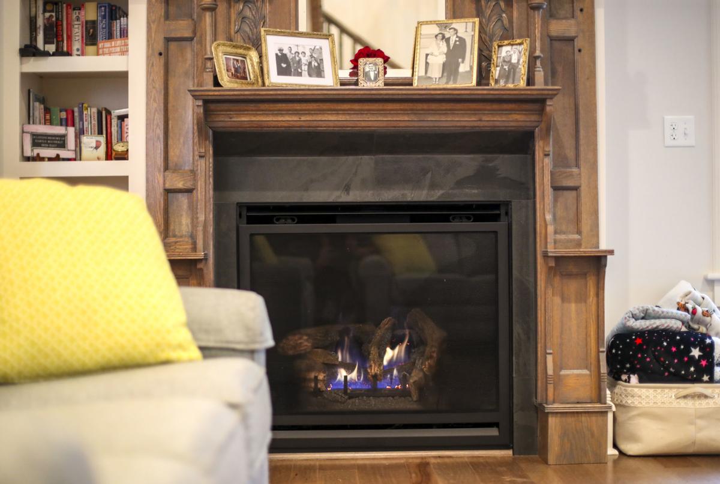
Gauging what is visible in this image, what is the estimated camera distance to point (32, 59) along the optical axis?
7.66 ft

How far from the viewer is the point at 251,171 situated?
2287 mm

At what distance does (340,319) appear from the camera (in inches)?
92.0

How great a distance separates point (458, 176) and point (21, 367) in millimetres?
1548

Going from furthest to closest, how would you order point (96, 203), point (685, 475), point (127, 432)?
point (685, 475) → point (96, 203) → point (127, 432)

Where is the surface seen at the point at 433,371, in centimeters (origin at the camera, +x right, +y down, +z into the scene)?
(26, 46, 235)

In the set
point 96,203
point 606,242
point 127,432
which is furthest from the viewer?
point 606,242

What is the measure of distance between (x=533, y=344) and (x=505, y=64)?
37.8 inches

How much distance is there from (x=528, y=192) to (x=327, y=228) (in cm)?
71

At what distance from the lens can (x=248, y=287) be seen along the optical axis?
2.31m

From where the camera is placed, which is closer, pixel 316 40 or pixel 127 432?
pixel 127 432

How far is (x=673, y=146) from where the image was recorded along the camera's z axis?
2.57 metres

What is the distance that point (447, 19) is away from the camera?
2.27 meters

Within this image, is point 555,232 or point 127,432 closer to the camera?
point 127,432

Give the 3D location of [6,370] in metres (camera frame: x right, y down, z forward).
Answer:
(-0.61, 0.22, 1.14)

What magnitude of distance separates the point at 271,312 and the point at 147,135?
0.74 meters

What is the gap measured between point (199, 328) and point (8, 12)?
1.73 m

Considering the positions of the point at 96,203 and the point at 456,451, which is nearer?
the point at 96,203

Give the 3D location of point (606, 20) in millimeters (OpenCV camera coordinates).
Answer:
(969, -872, 2592)

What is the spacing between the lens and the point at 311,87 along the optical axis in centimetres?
216

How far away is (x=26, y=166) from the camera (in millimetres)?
2314

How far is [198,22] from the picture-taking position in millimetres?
2271

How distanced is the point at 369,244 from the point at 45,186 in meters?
1.22
